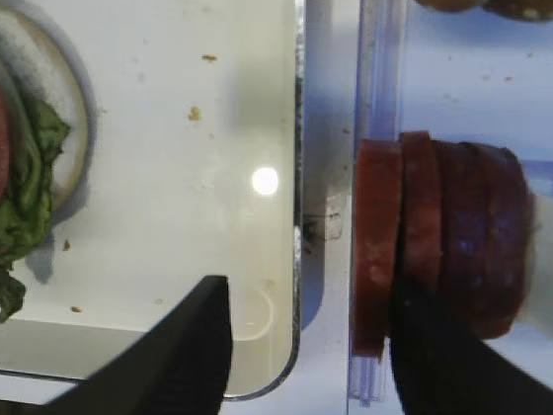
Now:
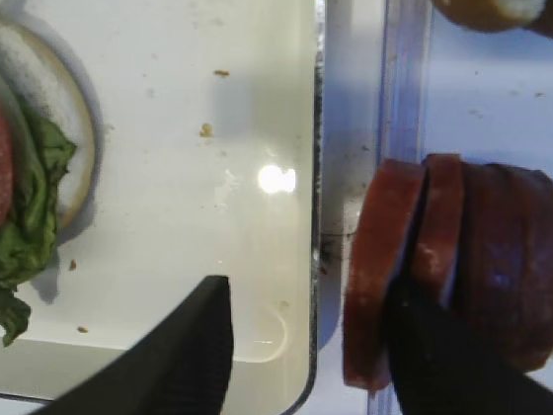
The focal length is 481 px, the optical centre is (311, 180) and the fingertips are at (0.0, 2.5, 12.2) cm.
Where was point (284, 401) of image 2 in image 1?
[269, 375]
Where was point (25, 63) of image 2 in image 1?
[21, 47]
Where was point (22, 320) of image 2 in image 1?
[17, 299]
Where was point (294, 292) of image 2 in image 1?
[280, 272]
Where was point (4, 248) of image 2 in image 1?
[0, 224]
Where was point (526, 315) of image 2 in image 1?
[489, 280]
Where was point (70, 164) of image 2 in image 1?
[64, 144]
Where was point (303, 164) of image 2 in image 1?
[286, 145]
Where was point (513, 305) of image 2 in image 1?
[478, 270]
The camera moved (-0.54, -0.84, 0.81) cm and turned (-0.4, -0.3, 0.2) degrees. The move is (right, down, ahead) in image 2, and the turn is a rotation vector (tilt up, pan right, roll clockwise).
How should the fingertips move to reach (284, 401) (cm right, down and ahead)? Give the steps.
Same point in image 1: (269, 375)
Lens distortion: small
Corrected for the turn = (269, 375) rotated by (0.4, 0.3, -0.2) degrees = (272, 371)
Disparity in y = 371 - 401 = -30 px
Pixels from centre = 371 - 180 = 191 px
Depth = (focal length * move down - pixels from centre * move ahead) / disparity = (481 * (-0.84) - 191 * 0.81) / (-30) = (-404.04 - 154.71) / (-30) = -558.75 / (-30) = 18.6 cm
Right of the camera = (x - centre x) * depth / focal length = (284 - 311) * 18.6 / 481 = -1.0 cm
Down from the camera = (y - centre y) * depth / focal length = (401 - 180) * 18.6 / 481 = 8.5 cm
Offset = (right, down, depth) - fingertips = (-1.0, 8.5, 18.6) - (0.0, 2.5, 12.2) = (-1.0, 6.0, 6.4) cm
Would the fingertips close on that exact spot? no
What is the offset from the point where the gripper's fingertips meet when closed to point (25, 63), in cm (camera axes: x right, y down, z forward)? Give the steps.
Same point in image 1: (21, 47)
Lens distortion: small
Corrected for the turn = (21, 47) rotated by (0.4, 0.3, -0.2) degrees = (23, 45)
Disparity in y = 45 - 63 = -18 px
Pixels from centre = 45 - 180 = -135 px
Depth = (focal length * move down - pixels from centre * move ahead) / disparity = (481 * (-0.84) - (-135) * 0.81) / (-18) = (-404.04 - (-109.35)) / (-18) = -294.69 / (-18) = 16.4 cm
Right of the camera = (x - centre x) * depth / focal length = (25 - 311) * 16.4 / 481 = -9.8 cm
Down from the camera = (y - centre y) * depth / focal length = (63 - 180) * 16.4 / 481 = -4.0 cm
Offset = (right, down, depth) - fingertips = (-9.8, -4.0, 16.4) - (0.0, 2.5, 12.2) = (-9.8, -6.5, 4.2) cm
Would the fingertips close on that exact spot? no
